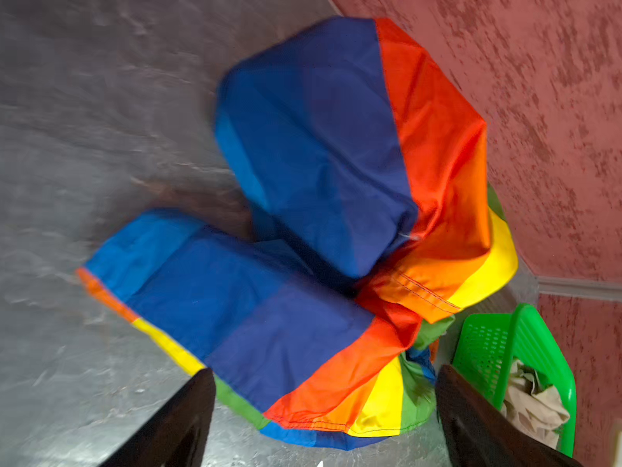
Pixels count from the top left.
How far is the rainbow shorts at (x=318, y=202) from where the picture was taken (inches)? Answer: About 9.2 inches.
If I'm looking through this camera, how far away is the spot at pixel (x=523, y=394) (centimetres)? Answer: About 48.5 centimetres.
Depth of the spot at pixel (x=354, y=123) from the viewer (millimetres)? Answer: About 207 millimetres.
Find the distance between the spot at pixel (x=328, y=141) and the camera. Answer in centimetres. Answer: About 21.2 centimetres.
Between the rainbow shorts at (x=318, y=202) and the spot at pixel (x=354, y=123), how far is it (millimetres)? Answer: About 68 millimetres.
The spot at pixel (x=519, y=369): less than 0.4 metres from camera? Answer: No.
